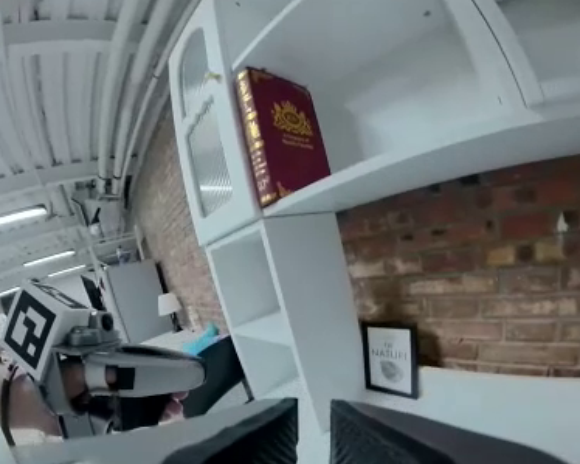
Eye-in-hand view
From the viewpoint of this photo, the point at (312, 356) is 44 cm away.
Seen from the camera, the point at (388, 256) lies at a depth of 58 cm.
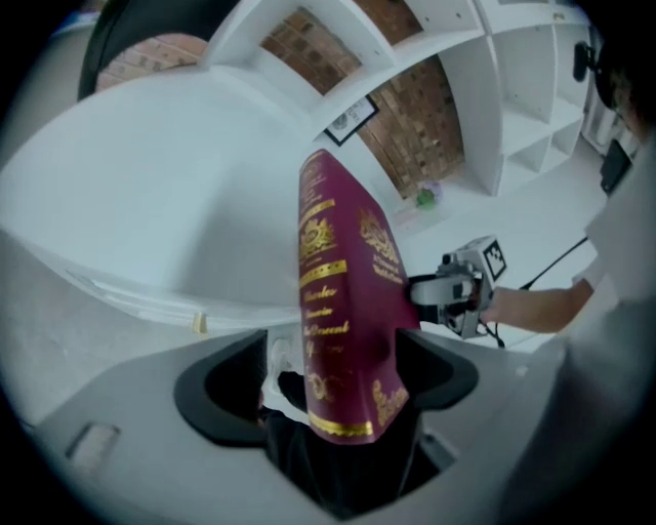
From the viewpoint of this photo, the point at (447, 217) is 66 cm away.
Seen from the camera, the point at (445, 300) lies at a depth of 16 cm.
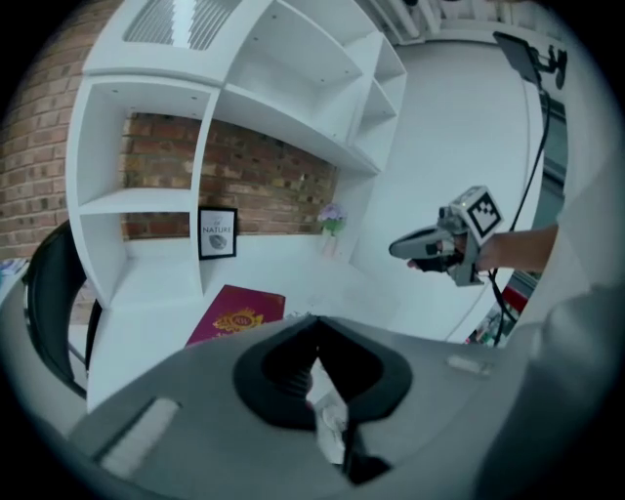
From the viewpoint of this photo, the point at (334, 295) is 54 cm away.
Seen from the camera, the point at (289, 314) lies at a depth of 39 cm.
